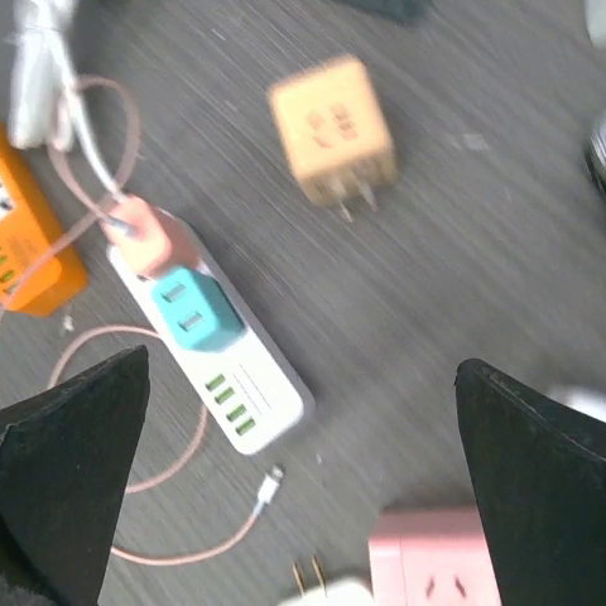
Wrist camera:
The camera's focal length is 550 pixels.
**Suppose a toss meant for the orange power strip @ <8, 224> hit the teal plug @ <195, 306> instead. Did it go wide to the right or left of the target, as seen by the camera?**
Right.

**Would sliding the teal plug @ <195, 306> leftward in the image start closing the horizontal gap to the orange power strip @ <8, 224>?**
Yes.

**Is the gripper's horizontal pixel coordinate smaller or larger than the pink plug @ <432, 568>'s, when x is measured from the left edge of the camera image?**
Smaller.

